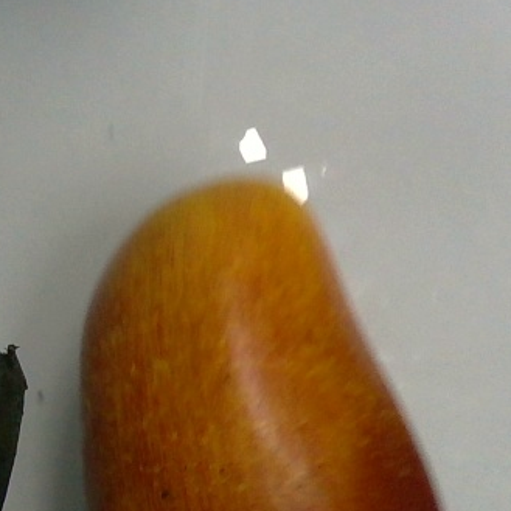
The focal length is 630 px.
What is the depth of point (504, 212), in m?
0.193
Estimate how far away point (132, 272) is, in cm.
12.2
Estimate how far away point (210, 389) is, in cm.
10.3
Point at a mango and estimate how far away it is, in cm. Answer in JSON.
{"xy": [253, 412], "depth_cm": 10.1}
